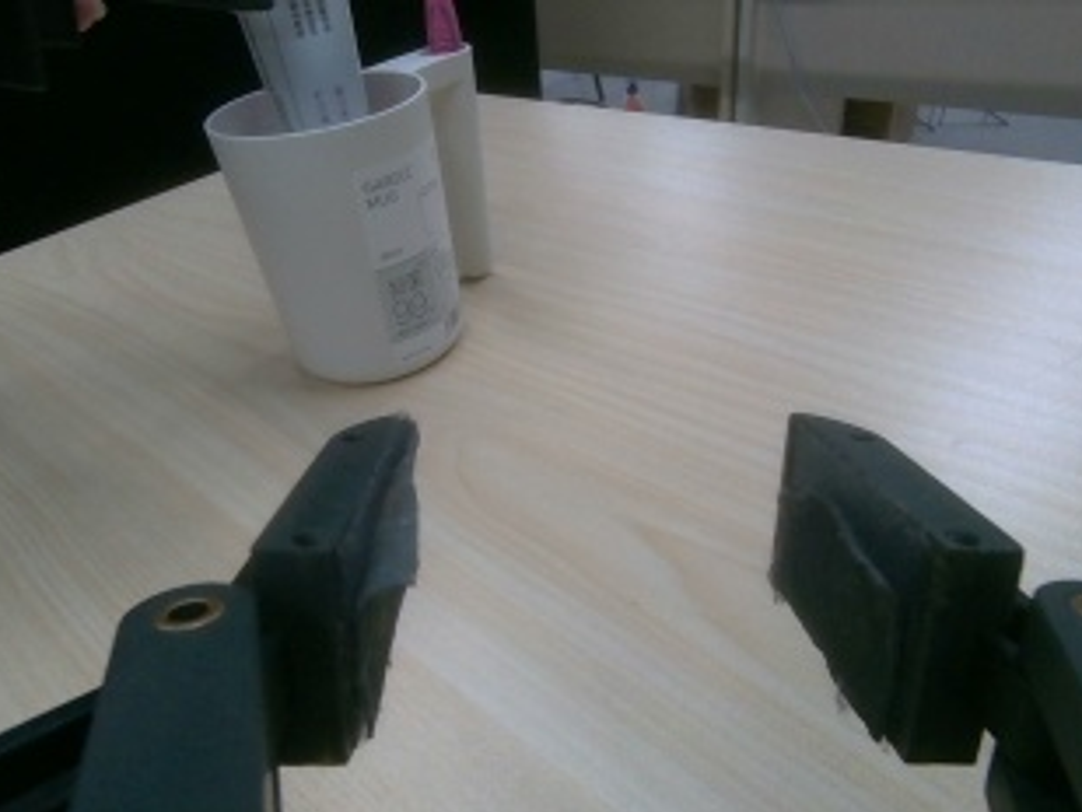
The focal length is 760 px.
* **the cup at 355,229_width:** 2.7 inches.
